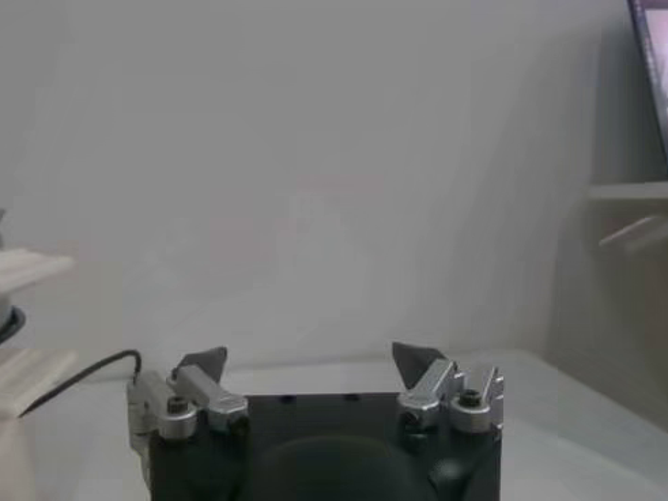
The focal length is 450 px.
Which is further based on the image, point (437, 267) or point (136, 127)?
point (437, 267)

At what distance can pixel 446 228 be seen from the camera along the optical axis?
2.022ft

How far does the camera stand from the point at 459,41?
59.3 centimetres

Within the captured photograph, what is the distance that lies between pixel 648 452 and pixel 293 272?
39.4 centimetres

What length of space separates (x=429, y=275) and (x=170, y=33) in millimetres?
444

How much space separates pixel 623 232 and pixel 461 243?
191mm

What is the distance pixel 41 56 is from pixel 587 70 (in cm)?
69.6

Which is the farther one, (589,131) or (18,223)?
(589,131)

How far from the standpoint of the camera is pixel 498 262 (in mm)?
635

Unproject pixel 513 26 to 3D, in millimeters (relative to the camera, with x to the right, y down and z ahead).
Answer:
(233, -292, 606)

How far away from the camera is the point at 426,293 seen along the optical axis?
2.029 ft

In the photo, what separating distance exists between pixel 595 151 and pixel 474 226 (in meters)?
0.20

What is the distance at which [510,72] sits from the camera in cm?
61.2

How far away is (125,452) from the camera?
382 millimetres

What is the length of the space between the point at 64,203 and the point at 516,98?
0.59m

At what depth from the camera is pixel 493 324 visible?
0.64m

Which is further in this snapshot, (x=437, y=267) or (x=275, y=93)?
(x=437, y=267)

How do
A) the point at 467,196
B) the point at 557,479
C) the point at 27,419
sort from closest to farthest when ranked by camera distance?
1. the point at 557,479
2. the point at 27,419
3. the point at 467,196

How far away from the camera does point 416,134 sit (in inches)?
23.43

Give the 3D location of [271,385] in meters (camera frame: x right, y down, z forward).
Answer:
(-0.074, 0.160, 0.522)

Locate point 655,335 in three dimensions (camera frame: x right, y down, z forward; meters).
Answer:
(0.464, 0.124, 0.679)

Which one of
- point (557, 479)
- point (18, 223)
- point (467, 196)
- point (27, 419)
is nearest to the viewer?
point (557, 479)

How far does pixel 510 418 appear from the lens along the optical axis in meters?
0.45
